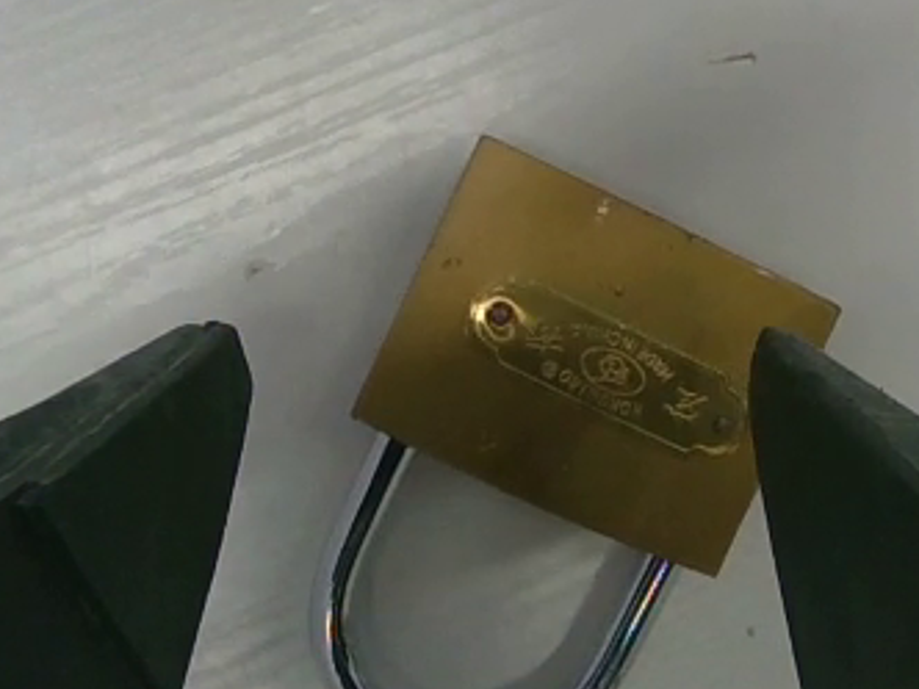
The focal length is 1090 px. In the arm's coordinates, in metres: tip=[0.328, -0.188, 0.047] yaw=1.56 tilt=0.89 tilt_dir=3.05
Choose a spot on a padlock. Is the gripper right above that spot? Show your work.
Padlock: pixel (566, 347)
Going straight down, the gripper lands at: (485, 327)
Offset right in the picture ≈ 0.013 m
Offset up in the picture ≈ -0.003 m
Picture right, in the arm's axes = (cos(yaw), sin(yaw)) = (cos(1.56), sin(1.56)) = (0.011, 1.000)
Picture up, in the arm's axes = (-sin(yaw), cos(yaw)) = (-1.000, 0.011)
Move = offset right · picture right + offset up · picture up = 0.013 · (0.011, 1.000) + (-0.003) · (-1.000, 0.011) = (0.003, 0.013) m
Goal = tip + move = (0.328, -0.188) + (0.003, 0.013) = (0.331, -0.175) m
Length of the move = √(0.003² + 0.013²) = 0.013 m
Lined up (within 0.02 m)? 0.013 < 0.02, so yes
